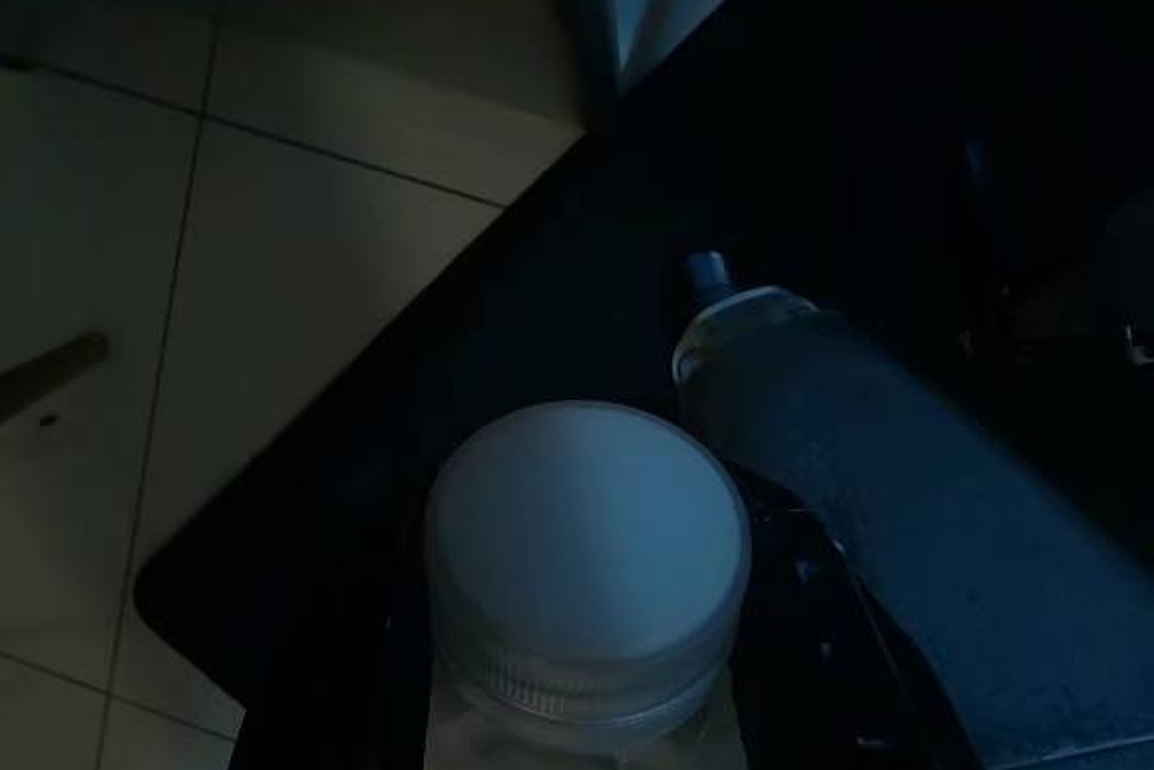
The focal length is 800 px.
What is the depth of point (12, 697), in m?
0.816
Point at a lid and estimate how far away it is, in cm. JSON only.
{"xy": [585, 528], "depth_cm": 8.1}
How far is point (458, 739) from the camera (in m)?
0.095
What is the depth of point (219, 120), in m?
0.610
